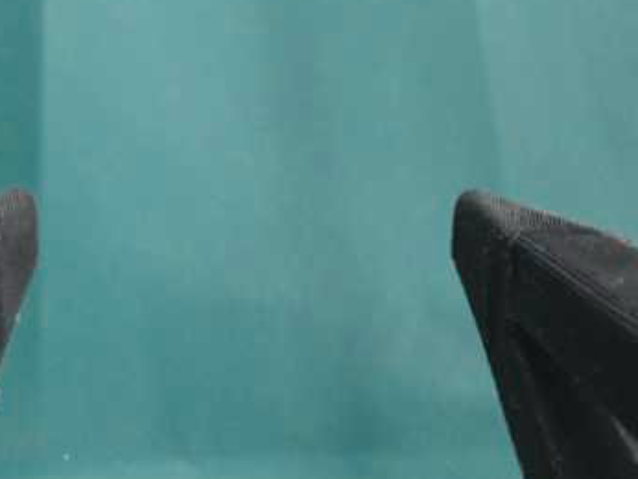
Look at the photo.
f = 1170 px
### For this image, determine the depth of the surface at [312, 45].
Approximately 343 mm.

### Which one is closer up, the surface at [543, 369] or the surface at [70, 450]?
The surface at [543, 369].

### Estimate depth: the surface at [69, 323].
Approximately 307 mm.

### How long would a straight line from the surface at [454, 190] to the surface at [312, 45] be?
Approximately 60 mm.

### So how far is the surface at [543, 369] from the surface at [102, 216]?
Approximately 199 mm.

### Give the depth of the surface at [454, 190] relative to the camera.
Approximately 329 mm.

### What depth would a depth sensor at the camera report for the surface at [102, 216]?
Approximately 318 mm.

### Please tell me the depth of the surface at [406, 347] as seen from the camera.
Approximately 311 mm.

